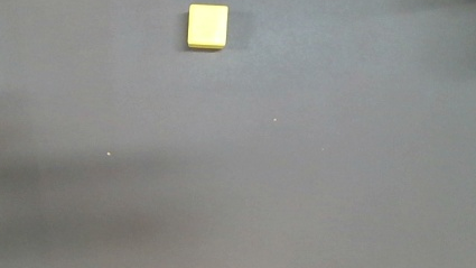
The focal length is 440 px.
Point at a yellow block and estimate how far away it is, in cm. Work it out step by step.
Position in the image: (207, 18)
Edges: (206, 47), (209, 5)
Span in pixels = √((209 - 206)² + (47 - 5)²) = 42 px
True span ≈ 5.3 cm
Distance from the camera = focal length · true span / span in pixels = 440 · 5.3 / 42 = 55.5 cm
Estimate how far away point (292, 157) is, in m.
0.63
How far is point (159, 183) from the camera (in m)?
0.64
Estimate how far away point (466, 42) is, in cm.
58.8
